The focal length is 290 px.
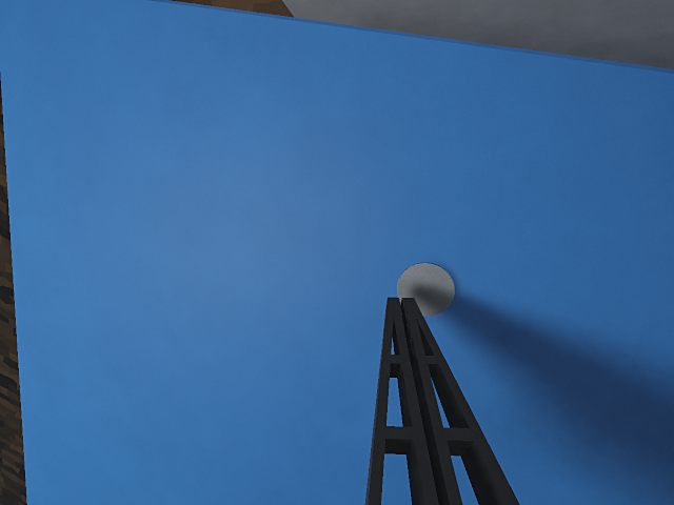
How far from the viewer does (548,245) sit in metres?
0.11

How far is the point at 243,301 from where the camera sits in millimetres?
149

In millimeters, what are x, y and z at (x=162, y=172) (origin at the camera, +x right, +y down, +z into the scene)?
(-88, -41, 147)

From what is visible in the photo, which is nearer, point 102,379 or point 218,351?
point 218,351

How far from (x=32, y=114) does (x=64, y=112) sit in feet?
0.08

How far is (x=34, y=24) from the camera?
0.15 metres

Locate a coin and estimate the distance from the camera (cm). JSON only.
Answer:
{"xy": [427, 287], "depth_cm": 12.1}

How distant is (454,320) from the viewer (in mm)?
123

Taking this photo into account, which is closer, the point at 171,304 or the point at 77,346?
the point at 171,304

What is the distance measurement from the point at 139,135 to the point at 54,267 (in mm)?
110

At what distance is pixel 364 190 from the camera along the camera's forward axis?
0.12 meters

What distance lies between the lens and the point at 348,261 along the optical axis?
0.13m

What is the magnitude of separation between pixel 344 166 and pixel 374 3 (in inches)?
13.99

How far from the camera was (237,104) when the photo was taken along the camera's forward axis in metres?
0.13

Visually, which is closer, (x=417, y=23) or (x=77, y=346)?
(x=77, y=346)

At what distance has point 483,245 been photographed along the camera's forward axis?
0.373 feet

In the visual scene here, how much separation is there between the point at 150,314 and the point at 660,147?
23.6cm

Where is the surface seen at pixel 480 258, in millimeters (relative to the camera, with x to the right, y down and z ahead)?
(57, 2, 115)
